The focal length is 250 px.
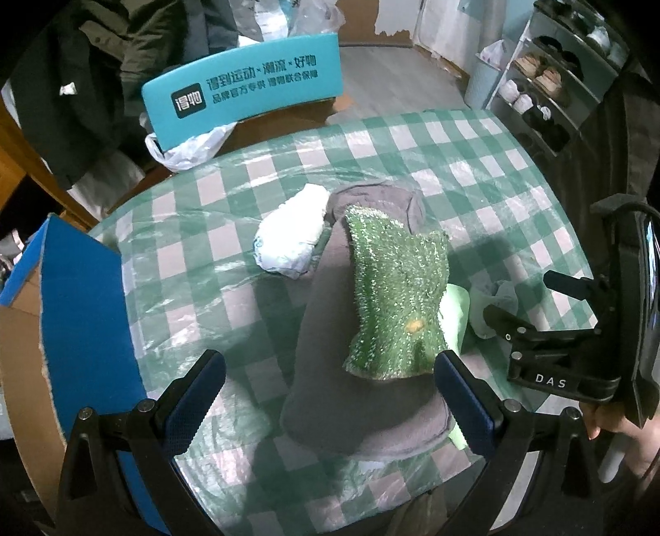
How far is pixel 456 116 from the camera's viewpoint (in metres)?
0.289

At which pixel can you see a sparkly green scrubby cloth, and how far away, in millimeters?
(395, 297), 134 millimeters

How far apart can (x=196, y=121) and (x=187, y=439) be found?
438mm

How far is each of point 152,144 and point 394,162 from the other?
1.331 feet

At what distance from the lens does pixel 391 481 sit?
160 mm

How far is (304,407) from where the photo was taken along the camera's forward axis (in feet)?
0.430

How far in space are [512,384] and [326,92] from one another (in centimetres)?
52.0

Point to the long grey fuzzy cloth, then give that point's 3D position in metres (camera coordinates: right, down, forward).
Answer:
[354,396], at (0.014, 0.065, 0.128)

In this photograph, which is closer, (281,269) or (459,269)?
(281,269)

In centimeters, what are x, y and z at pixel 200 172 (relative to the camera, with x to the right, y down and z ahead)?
(-14.7, -12.1, 24.5)

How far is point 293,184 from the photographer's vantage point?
0.256 meters

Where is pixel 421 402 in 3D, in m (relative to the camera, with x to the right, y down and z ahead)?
(0.055, 0.074, 0.130)

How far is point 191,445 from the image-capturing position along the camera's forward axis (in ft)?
0.544

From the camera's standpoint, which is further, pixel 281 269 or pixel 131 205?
pixel 131 205

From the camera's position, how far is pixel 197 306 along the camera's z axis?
21.1 cm

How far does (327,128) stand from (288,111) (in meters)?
0.201

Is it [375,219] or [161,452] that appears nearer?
[161,452]

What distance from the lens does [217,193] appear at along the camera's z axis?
0.245 m

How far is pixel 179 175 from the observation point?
0.790 feet
